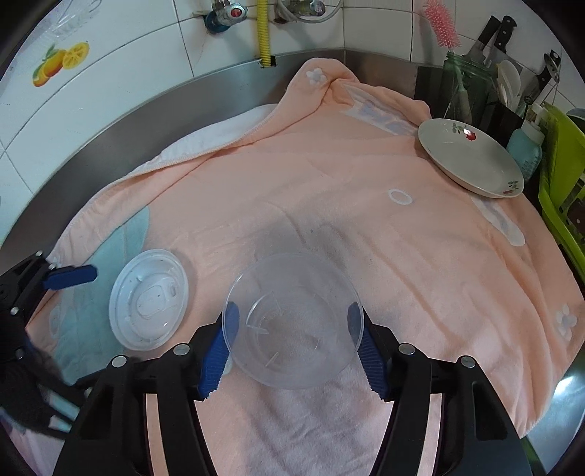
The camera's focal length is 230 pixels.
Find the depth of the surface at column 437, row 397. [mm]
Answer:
111mm
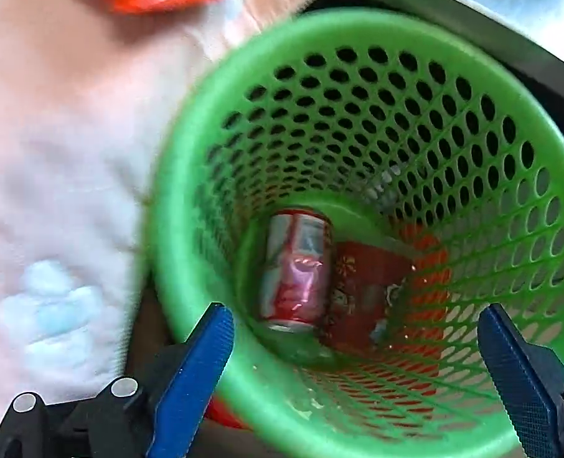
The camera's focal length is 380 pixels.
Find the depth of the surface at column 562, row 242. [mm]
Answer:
217mm
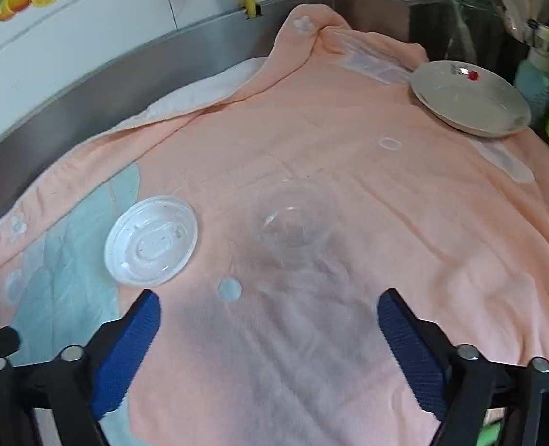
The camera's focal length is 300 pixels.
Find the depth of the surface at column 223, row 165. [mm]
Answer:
318mm
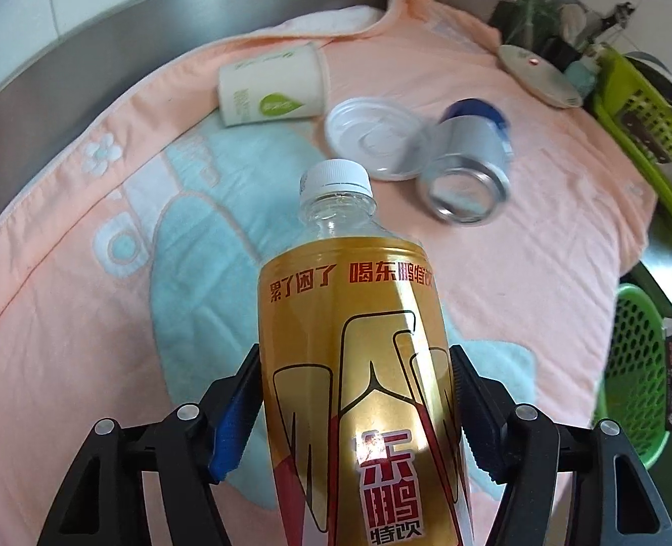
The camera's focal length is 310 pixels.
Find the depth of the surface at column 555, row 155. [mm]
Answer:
305mm
